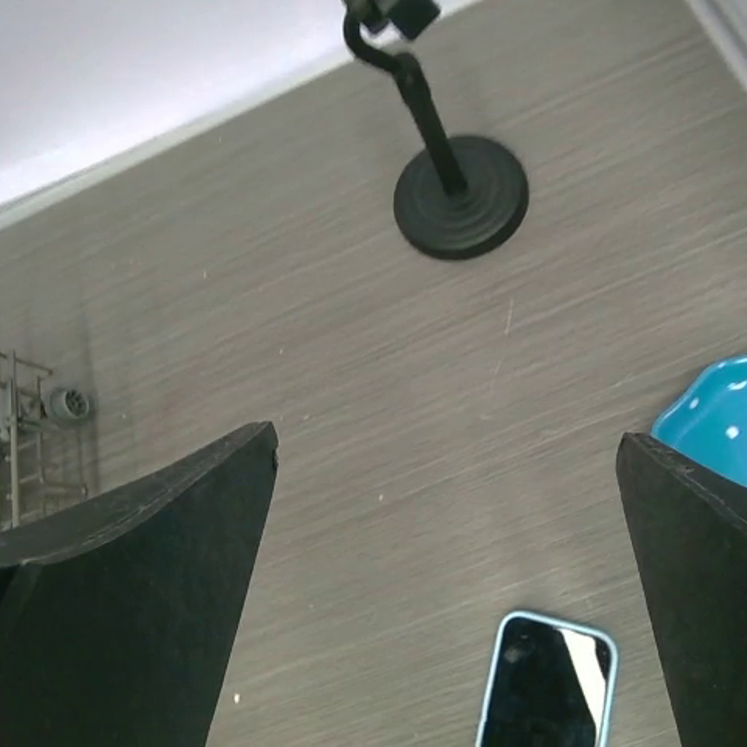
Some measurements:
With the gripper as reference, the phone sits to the right.
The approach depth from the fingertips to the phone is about 2 cm.
